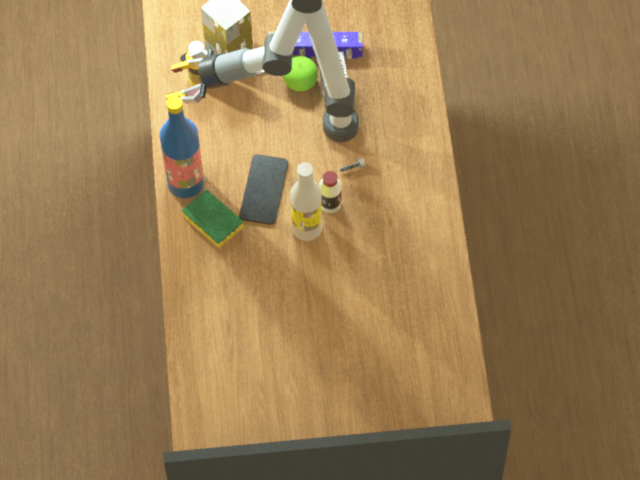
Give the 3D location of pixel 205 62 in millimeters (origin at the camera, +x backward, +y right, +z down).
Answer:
(-3971, -224, -347)

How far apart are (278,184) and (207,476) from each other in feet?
2.202

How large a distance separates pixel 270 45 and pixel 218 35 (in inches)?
10.88

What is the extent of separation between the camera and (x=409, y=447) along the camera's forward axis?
3.702m

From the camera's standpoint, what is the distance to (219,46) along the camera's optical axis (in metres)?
4.164

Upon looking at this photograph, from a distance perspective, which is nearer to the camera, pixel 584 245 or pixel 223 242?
pixel 223 242

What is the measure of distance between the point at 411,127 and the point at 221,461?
88.3 cm

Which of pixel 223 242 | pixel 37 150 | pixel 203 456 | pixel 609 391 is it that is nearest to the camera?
pixel 203 456

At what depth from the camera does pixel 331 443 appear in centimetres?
366.5

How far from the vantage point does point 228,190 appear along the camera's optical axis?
13.464 feet

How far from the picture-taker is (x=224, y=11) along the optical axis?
4101mm

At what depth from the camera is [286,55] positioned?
3873mm

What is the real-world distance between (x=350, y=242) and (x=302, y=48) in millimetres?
451

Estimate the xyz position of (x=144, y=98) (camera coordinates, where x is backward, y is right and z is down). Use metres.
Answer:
(-5.205, -0.450, -0.363)

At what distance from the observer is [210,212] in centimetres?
405.2

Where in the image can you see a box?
[226, 26]

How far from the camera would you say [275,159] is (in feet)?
13.542

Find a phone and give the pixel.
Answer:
(263, 189)

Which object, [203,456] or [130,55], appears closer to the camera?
[203,456]
